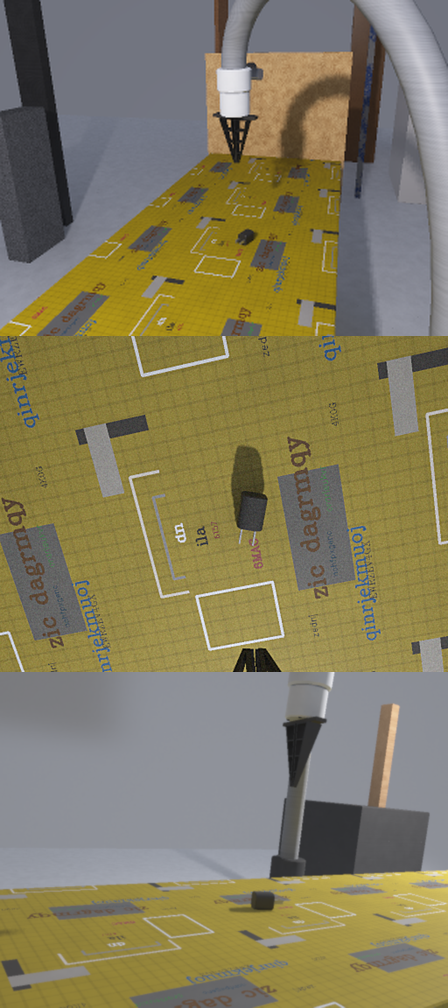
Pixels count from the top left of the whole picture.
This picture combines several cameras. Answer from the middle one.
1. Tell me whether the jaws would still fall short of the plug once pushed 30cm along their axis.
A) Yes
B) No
B
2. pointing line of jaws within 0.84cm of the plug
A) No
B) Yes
A
